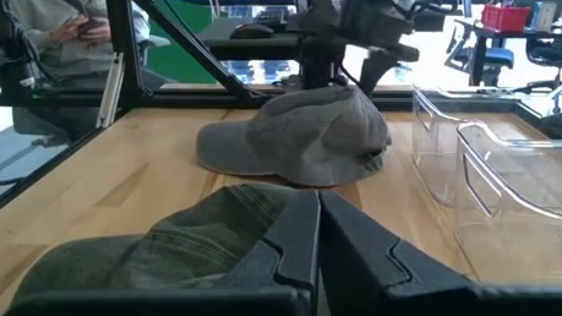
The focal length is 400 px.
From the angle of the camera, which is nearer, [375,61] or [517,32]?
[375,61]

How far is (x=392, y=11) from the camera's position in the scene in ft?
1.55

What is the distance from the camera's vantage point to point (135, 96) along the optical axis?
0.77 metres

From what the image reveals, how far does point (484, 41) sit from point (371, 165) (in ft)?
8.04

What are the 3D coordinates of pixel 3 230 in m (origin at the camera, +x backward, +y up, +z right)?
(-0.415, -0.075, -0.288)

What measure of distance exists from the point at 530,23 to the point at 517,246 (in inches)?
102.13

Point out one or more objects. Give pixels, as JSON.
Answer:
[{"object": "person", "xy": [70, 20]}]

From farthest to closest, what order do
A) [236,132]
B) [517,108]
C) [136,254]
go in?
[517,108], [236,132], [136,254]

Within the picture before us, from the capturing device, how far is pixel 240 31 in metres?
1.17

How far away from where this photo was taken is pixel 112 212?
44.5 centimetres

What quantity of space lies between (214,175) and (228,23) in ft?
3.46

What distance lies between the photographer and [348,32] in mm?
517

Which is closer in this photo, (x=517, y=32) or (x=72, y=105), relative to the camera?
(x=72, y=105)

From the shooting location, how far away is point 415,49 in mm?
515

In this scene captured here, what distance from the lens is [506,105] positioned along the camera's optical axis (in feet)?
2.40

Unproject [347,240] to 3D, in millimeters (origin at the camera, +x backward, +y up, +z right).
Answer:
(-77, -16, 13)

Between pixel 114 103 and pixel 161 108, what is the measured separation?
0.309ft

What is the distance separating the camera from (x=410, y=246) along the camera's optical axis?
2.85 inches
